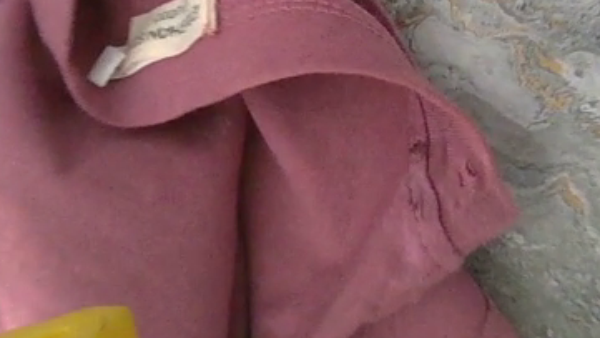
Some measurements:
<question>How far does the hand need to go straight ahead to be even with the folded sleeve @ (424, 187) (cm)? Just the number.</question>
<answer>4.3</answer>
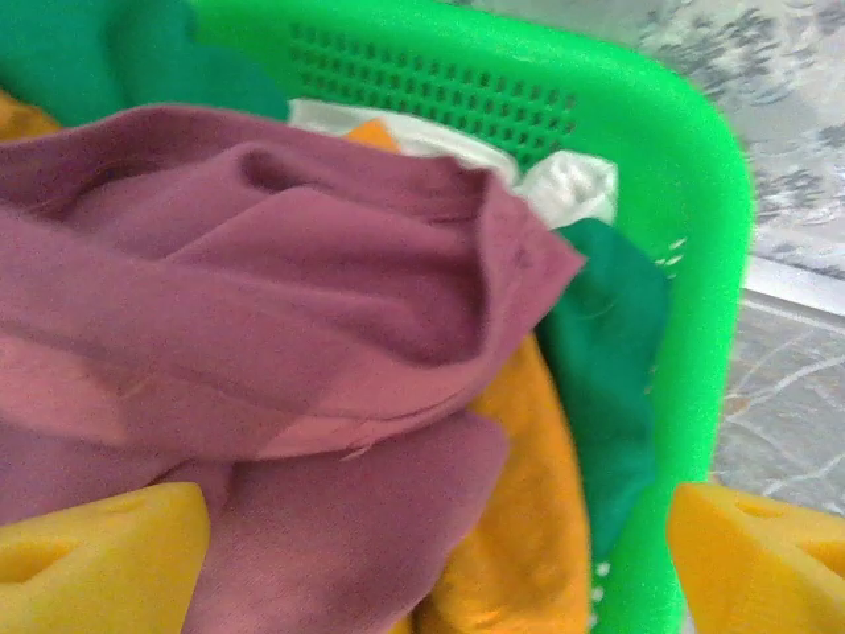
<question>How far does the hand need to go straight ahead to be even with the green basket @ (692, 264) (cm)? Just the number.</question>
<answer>9.7</answer>
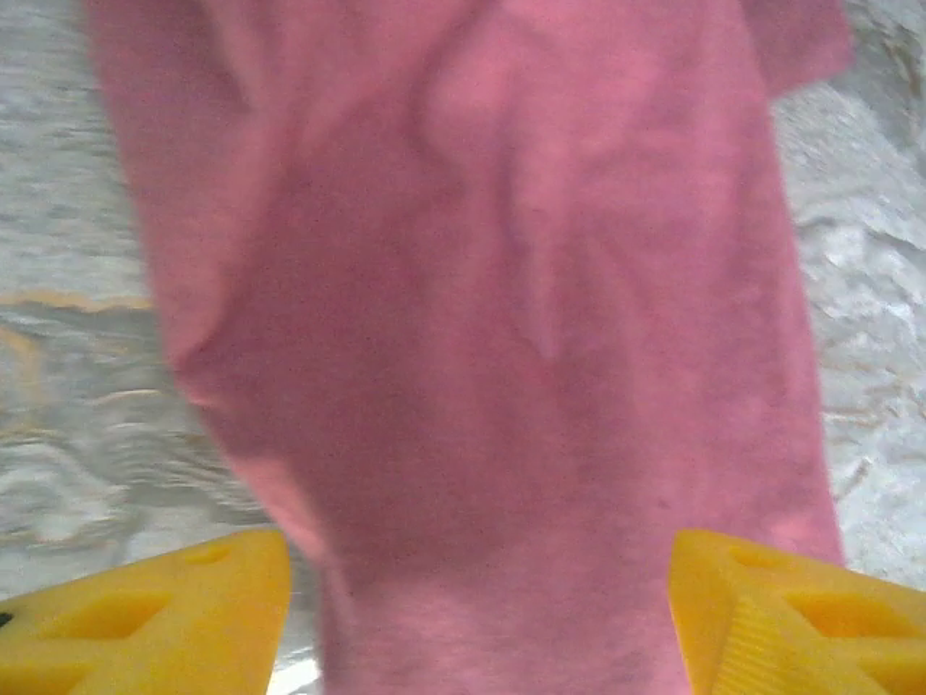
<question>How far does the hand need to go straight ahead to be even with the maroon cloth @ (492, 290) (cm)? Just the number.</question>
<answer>8.2</answer>
